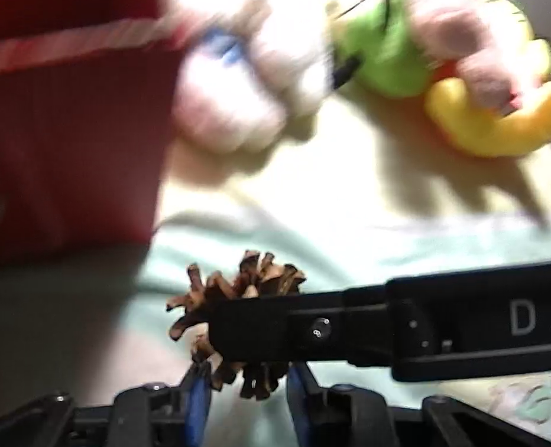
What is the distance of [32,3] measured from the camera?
0.225 m

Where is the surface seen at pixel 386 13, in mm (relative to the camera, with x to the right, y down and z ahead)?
(67, -126, 238)

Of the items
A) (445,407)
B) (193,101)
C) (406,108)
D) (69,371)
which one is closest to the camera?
(445,407)

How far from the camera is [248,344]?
10.3 cm

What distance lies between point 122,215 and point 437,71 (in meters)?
0.199

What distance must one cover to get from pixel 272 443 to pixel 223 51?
0.173 metres

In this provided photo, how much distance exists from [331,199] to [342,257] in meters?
0.033

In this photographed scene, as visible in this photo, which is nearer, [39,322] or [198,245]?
[39,322]

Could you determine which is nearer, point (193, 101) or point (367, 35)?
point (193, 101)

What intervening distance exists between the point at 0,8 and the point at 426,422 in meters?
0.309

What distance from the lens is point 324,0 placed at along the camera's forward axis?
27.8 cm

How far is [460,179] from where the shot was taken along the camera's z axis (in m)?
0.268

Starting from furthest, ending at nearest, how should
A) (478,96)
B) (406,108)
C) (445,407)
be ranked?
1. (406,108)
2. (478,96)
3. (445,407)

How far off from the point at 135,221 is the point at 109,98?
6.9 centimetres

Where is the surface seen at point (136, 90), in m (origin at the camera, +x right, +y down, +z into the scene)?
(-0.034, -0.034, 0.104)

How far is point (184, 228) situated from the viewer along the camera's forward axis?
0.190m

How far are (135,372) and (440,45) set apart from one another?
220 mm

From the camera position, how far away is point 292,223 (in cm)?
20.9

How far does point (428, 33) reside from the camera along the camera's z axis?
0.213m

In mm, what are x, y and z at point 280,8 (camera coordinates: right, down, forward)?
(4, -115, 217)

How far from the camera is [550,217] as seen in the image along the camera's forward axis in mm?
289

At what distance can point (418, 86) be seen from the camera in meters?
0.249
